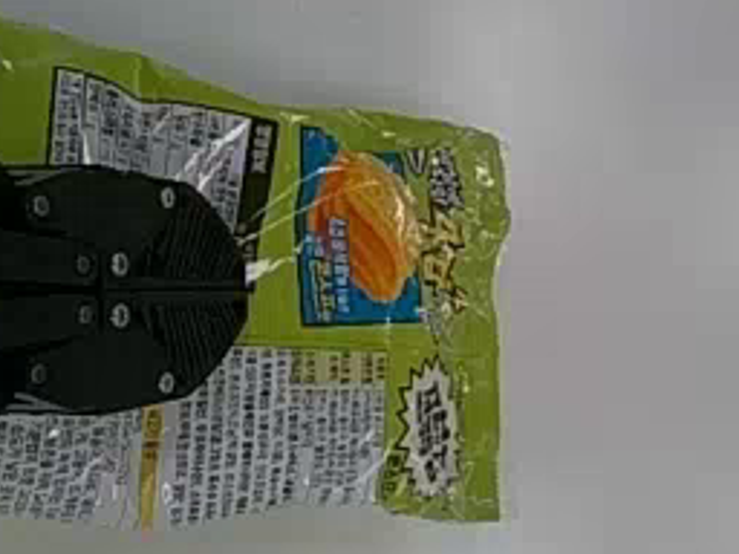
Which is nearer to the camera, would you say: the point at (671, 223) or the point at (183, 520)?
The point at (183, 520), by the look of it.

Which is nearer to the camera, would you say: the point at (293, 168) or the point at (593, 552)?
The point at (293, 168), by the look of it.

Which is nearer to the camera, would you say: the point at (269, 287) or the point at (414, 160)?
The point at (269, 287), by the look of it.

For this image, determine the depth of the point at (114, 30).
About 23.9 centimetres from the camera.

